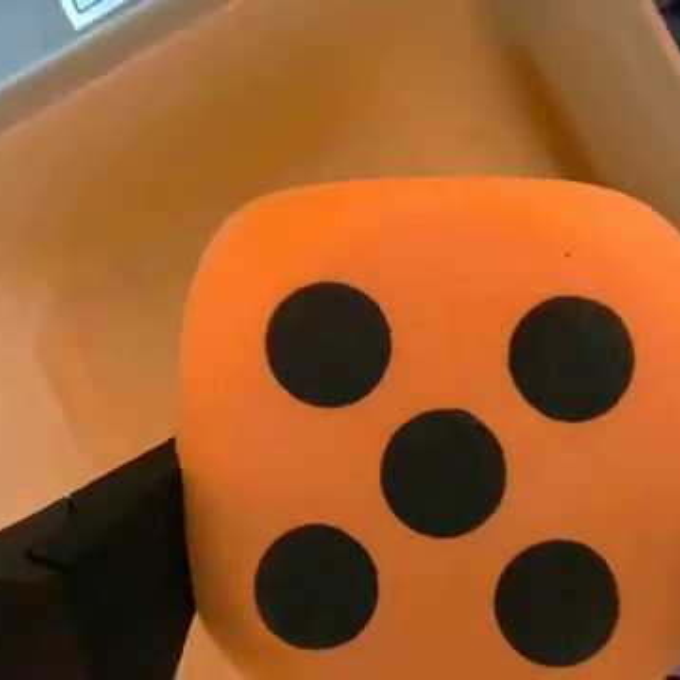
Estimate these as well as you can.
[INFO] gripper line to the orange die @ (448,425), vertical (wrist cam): 2 cm up
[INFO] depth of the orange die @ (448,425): 8 cm
